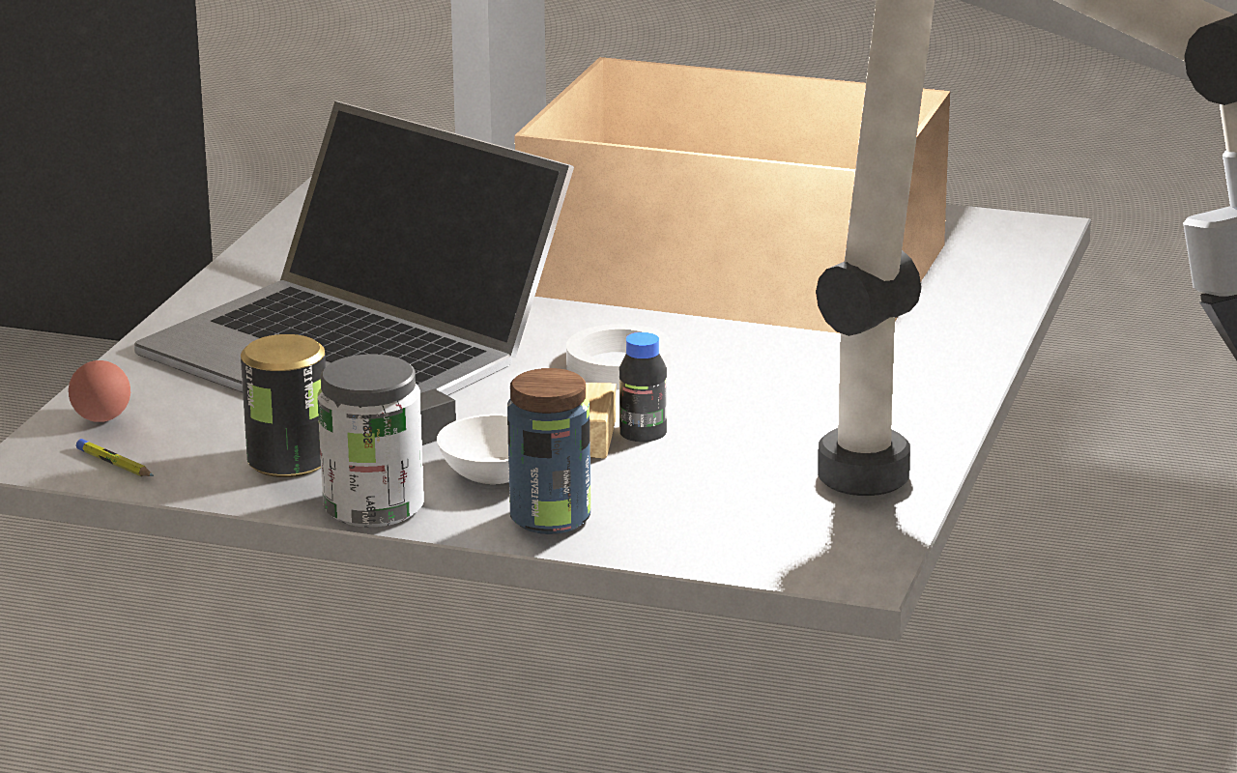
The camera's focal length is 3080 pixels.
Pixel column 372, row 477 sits 8.6 ft from the camera.
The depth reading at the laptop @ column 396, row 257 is 10.0 ft.
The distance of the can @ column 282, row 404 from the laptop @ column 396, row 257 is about 1.3 ft.
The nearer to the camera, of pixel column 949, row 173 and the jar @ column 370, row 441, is the jar @ column 370, row 441.
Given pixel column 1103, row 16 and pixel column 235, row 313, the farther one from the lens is pixel column 235, row 313.
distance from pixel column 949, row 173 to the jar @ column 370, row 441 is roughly 9.0 ft
